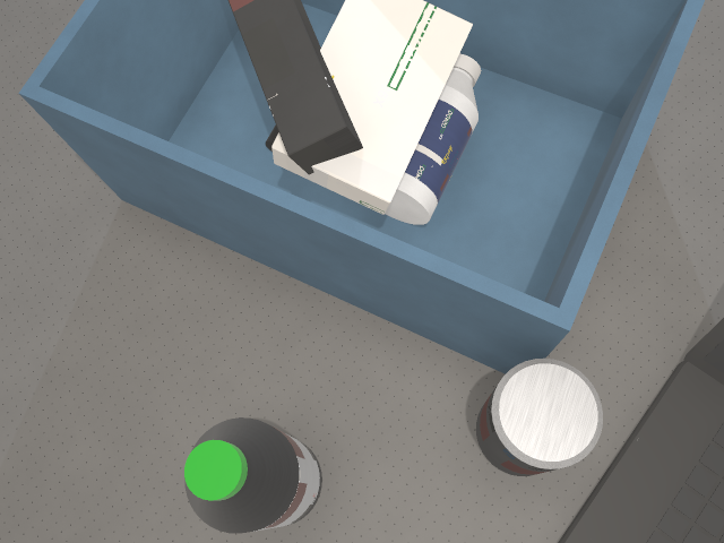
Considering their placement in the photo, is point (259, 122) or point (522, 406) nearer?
point (522, 406)

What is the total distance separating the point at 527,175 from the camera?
591 mm

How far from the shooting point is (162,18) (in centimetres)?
54.7

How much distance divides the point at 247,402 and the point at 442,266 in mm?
233

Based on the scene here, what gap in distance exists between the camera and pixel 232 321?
0.572 meters

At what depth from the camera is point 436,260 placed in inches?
15.61

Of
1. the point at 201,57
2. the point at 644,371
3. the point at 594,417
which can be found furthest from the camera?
the point at 201,57

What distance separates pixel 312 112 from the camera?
45.9 cm

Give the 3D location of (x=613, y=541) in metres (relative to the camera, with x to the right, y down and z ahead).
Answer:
(0.178, 0.191, 0.487)

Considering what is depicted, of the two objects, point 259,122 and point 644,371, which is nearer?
point 644,371

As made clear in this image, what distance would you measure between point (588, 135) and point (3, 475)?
1.832ft

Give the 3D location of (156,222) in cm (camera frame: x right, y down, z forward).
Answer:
(-18.0, -4.3, 60.6)

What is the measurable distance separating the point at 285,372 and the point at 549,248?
23.9cm

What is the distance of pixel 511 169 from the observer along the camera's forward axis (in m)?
0.594

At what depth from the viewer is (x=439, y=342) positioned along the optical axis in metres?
0.546

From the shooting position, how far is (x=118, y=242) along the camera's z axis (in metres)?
0.602

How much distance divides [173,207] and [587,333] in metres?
0.344
